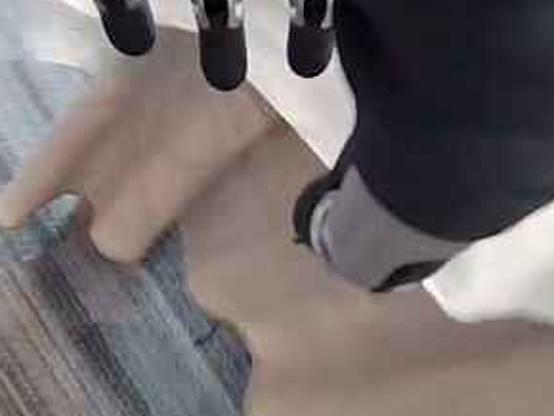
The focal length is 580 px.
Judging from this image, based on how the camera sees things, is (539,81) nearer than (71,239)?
Yes

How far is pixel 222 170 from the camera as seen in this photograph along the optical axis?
34.0 centimetres

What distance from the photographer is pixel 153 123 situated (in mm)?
350

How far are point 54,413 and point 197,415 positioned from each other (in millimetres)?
137

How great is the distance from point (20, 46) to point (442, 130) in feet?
2.16

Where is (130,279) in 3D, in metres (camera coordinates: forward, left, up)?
(0.604, 0.151, -0.072)

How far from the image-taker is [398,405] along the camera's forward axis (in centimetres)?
34.3

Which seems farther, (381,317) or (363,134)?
(381,317)

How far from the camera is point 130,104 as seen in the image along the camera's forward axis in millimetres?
354

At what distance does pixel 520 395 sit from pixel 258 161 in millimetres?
174

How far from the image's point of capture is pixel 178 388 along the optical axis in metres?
0.60

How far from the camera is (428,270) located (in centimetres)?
8.5

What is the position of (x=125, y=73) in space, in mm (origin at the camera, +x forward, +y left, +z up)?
(341, 91, 81)

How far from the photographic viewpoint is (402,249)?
8.1 cm

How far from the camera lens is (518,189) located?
6.5 centimetres

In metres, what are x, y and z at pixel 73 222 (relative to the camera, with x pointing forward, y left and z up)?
(0.593, 0.208, -0.013)

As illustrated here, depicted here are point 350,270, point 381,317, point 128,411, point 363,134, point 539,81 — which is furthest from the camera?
point 128,411

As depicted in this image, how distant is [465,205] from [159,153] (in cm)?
31.2

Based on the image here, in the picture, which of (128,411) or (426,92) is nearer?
(426,92)

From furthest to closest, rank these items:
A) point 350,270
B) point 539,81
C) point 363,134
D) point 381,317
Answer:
point 381,317 > point 350,270 > point 363,134 > point 539,81

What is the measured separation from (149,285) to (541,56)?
23.32 inches

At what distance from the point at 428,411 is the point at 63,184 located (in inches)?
12.76

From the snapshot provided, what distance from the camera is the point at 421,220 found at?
0.07m
